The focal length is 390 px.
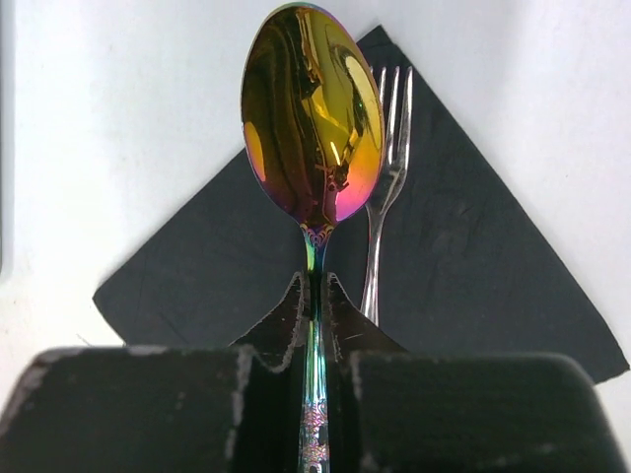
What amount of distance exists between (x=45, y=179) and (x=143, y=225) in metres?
0.05

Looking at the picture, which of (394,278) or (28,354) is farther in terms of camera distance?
(28,354)

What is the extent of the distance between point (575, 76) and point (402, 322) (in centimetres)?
12.9

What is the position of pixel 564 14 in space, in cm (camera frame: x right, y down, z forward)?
(9.5, -8.7, 14.7)

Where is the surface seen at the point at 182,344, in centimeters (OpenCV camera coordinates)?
(-7.5, 5.8, 20.9)

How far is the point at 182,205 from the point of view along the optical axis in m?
0.19

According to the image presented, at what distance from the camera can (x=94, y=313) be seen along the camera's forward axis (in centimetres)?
21.2

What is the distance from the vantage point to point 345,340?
0.09 metres

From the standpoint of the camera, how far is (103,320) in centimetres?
21.2

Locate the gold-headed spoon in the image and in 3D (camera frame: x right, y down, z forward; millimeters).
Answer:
(314,118), at (-2, -33, 107)

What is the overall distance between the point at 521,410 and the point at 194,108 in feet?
0.58

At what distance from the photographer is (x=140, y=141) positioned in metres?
0.18

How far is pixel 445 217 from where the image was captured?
6.83 inches

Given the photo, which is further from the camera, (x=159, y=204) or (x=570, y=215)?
(x=159, y=204)

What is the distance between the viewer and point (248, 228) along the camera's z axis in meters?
0.18

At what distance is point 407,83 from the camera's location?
0.16 m
